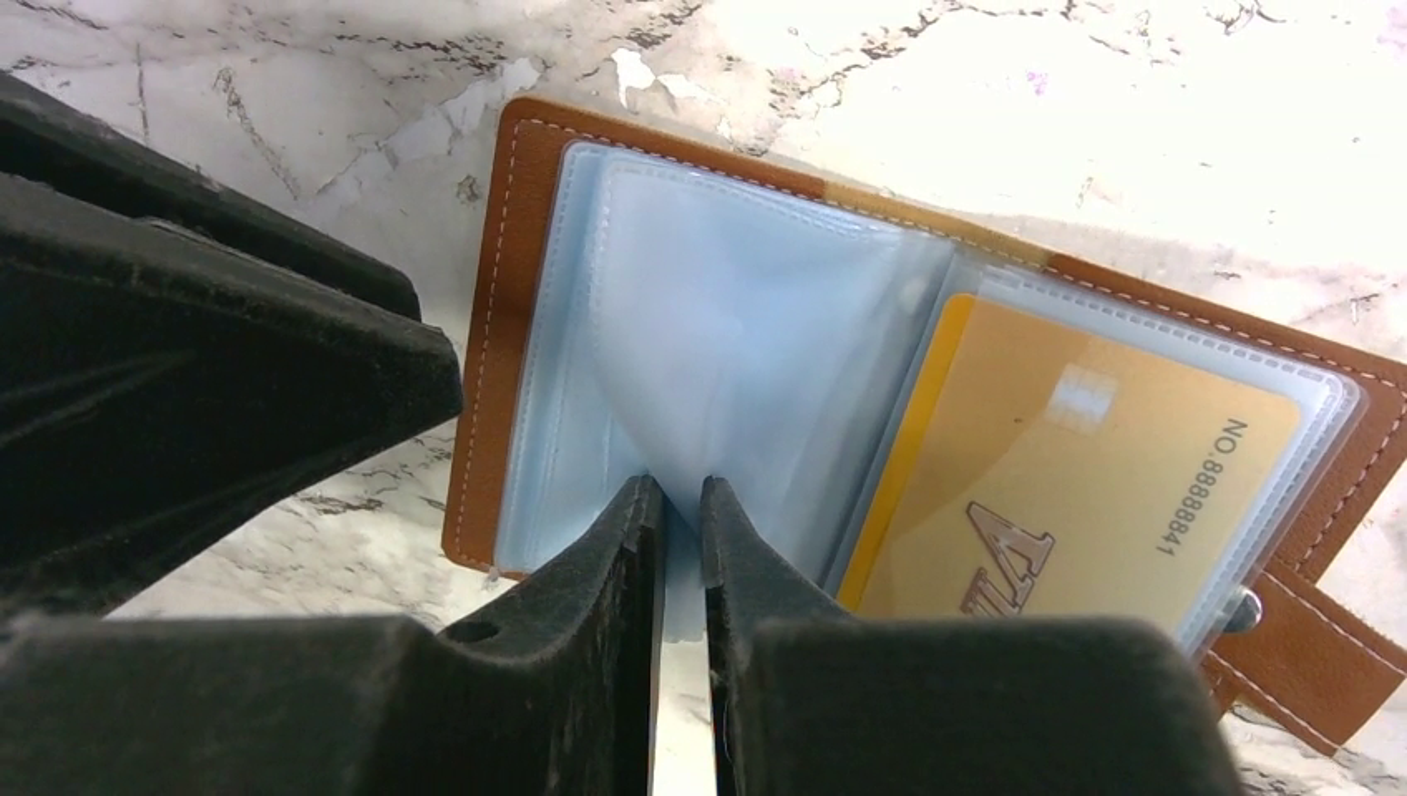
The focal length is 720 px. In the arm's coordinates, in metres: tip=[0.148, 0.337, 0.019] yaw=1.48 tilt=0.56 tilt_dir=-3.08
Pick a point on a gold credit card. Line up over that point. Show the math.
Gold credit card: at (1082, 463)
Going straight down, the gripper lands at: (688, 476)
Offset right in the image: about 0.073 m
Offset up in the image: about 0.014 m
Image right, in the arm's axes = (cos(yaw), sin(yaw)) = (cos(1.48), sin(1.48)) = (0.091, 0.996)
Image up, in the arm's axes = (-sin(yaw), cos(yaw)) = (-0.996, 0.091)
Move = offset right * image right + offset up * image up = 0.073 * (0.091, 0.996) + 0.014 * (-0.996, 0.091) = (-0.007, 0.074) m
New position = tip + move = (0.148, 0.337) + (-0.007, 0.074) = (0.141, 0.411) m
Length of the move = sqrt((-0.007)^2 + 0.074^2) = 0.074 m
Lined up already (within 0.02 m)? 0.074 >= 0.02, so no
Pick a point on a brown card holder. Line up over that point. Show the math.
Brown card holder: at (1311, 667)
Going straight down, the gripper lands at: (688, 476)
Offset right in the image: about 0.131 m
Offset up in the image: about -0.035 m
Image right, in the arm's axes = (cos(yaw), sin(yaw)) = (cos(1.48), sin(1.48)) = (0.091, 0.996)
Image up, in the arm's axes = (-sin(yaw), cos(yaw)) = (-0.996, 0.091)
Move = offset right * image right + offset up * image up = 0.131 * (0.091, 0.996) + (-0.035) * (-0.996, 0.091) = (0.047, 0.127) m
New position = tip + move = (0.148, 0.337) + (0.047, 0.127) = (0.195, 0.464) m
Length of the move = sqrt(0.047^2 + 0.127^2) = 0.135 m
Lined up already (within 0.02 m)? 0.135 >= 0.02, so no
